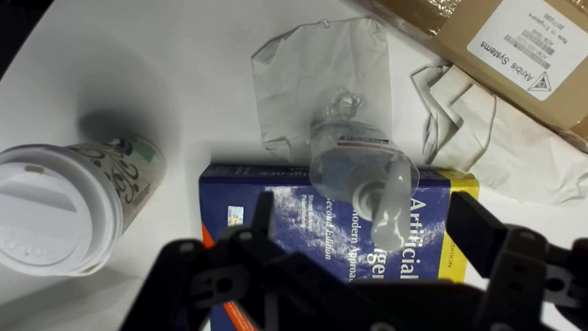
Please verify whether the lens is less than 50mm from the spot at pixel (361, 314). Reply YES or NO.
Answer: NO
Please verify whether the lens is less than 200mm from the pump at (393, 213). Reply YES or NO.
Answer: YES
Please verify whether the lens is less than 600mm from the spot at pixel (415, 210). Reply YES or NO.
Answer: YES
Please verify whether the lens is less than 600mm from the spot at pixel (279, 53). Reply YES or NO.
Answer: YES
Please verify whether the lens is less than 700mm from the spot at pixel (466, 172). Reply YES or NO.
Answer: YES
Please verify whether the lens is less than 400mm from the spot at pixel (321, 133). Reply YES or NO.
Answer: YES
